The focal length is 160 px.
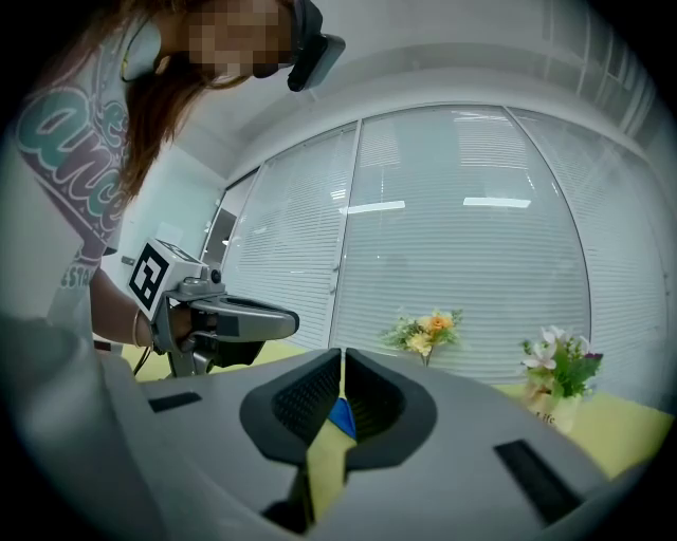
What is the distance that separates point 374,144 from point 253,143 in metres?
2.358

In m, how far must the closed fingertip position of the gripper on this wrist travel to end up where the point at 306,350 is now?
0.610

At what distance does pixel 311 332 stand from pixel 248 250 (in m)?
0.802

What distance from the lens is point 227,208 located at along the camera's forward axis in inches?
74.52

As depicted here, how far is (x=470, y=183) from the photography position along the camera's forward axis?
1.720 feet

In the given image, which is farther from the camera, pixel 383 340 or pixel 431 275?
pixel 431 275

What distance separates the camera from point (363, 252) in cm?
66.1

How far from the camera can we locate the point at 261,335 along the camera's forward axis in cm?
12.4

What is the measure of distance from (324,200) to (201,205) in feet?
6.345

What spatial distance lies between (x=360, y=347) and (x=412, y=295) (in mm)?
269

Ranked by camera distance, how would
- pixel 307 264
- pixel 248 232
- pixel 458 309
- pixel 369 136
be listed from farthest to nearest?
pixel 248 232 → pixel 369 136 → pixel 307 264 → pixel 458 309

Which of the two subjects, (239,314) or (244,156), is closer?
(239,314)

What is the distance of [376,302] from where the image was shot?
1.898ft

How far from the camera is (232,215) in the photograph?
6.499ft

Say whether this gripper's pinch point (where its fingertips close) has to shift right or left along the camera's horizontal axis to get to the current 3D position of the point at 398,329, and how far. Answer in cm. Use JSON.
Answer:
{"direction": "right", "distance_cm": 18.6}

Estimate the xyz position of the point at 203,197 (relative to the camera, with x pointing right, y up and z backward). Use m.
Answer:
(-1.827, 0.947, -1.617)

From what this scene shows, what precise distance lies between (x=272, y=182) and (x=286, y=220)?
587mm

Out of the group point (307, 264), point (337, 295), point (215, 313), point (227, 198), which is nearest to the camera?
point (215, 313)

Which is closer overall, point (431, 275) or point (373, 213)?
point (431, 275)

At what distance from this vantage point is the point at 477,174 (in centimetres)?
51.5

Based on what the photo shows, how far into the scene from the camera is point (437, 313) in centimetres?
41.3

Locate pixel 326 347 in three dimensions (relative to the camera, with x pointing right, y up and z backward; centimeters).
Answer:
(-6.1, -32.0, -60.4)

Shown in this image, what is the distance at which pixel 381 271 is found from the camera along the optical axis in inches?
23.74

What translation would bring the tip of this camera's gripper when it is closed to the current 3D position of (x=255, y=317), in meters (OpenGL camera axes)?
(-0.067, 0.011, -0.017)

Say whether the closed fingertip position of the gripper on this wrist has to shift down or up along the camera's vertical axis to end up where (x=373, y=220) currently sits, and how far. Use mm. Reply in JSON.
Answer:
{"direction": "up", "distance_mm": 266}

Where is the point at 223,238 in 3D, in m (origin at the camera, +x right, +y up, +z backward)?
(-1.636, 0.419, -1.903)

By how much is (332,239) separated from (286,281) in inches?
12.98
